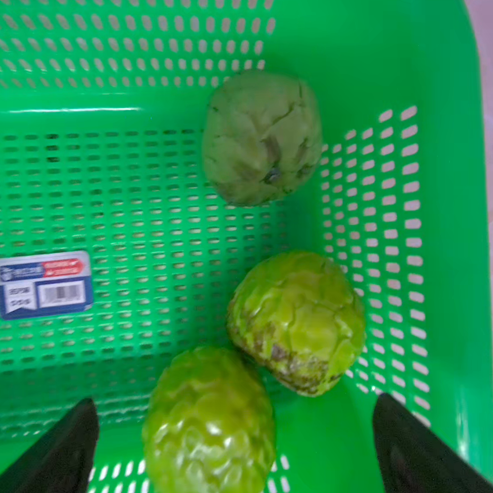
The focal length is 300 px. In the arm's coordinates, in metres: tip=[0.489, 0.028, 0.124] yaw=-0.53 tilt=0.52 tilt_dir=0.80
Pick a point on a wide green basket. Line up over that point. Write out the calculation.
Wide green basket: at (465, 217)
Going straight down, the gripper lands at: (217, 365)
Offset right in the picture ~ 0.089 m
Offset up in the picture ~ 0.063 m
Picture right, in the arm's axes = (cos(yaw), sin(yaw)) = (cos(-0.53), sin(-0.53)) = (0.863, -0.506)
Picture up, in the arm's axes = (-sin(yaw), cos(yaw)) = (0.506, 0.863)
Move = offset right * picture right + offset up * picture up = 0.089 * (0.863, -0.506) + 0.063 * (0.506, 0.863) = (0.109, 0.009) m
Target = tip + move = (0.489, 0.028) + (0.109, 0.009) = (0.598, 0.037) m
Distance to move = sqrt(0.109**2 + 0.009**2) = 0.109 m
Lined up already (within 0.02 m)? 0.109 >= 0.02, so no
